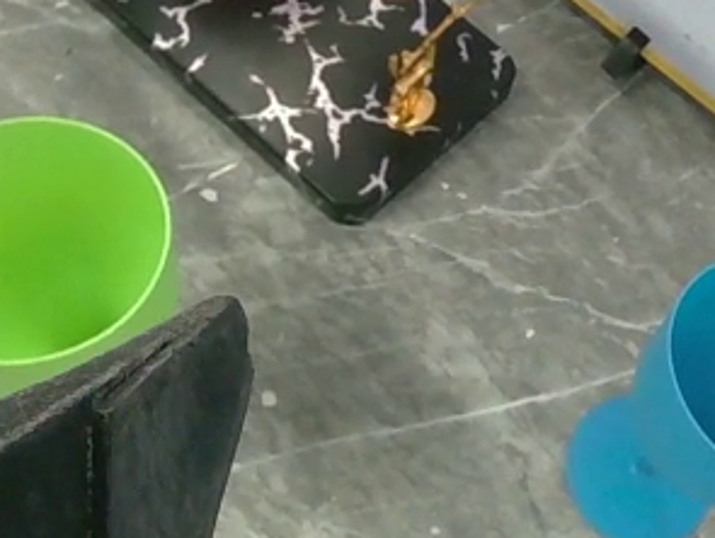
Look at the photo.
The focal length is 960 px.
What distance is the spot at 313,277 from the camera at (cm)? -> ~48.9 cm
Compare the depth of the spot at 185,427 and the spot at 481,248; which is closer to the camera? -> the spot at 185,427
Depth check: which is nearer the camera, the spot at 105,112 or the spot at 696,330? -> the spot at 696,330
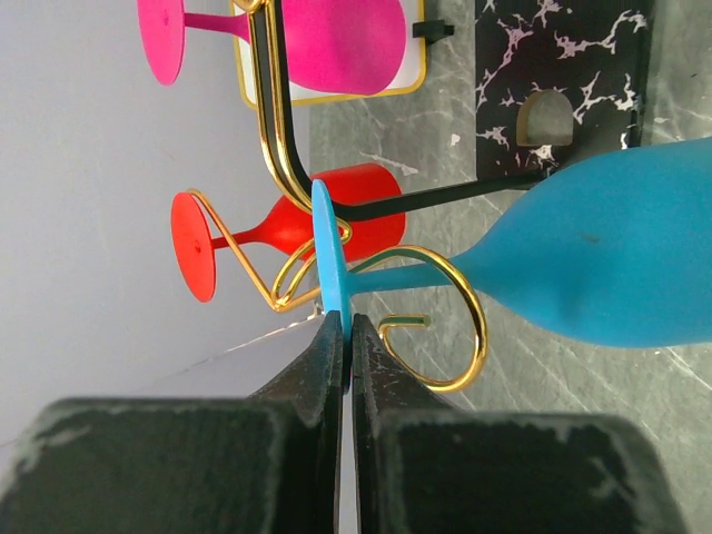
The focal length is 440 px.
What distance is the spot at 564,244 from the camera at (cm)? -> ~14.8 cm
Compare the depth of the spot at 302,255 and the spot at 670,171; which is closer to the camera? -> the spot at 670,171
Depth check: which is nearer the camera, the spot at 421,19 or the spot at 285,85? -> the spot at 285,85
